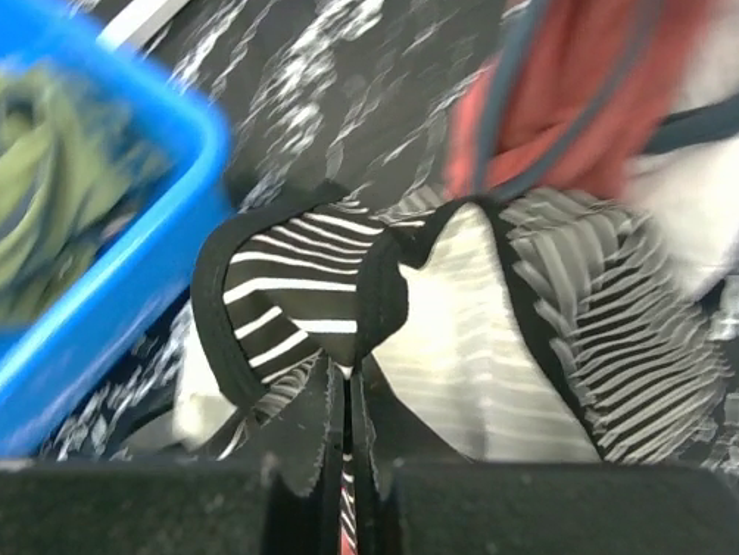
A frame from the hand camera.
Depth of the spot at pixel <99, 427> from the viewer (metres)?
about 0.427 m
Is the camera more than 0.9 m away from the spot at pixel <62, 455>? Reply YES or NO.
NO
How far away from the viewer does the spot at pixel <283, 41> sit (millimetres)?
about 541 mm
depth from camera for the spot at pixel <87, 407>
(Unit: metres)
about 0.434 m
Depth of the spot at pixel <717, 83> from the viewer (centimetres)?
about 26.3 cm
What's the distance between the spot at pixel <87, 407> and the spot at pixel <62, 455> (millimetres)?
about 39 mm
